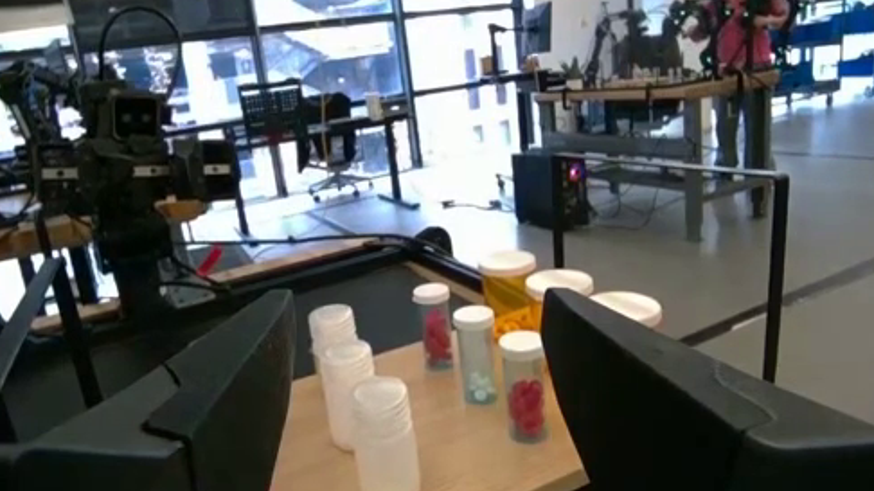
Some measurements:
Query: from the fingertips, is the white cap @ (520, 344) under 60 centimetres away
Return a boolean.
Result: true
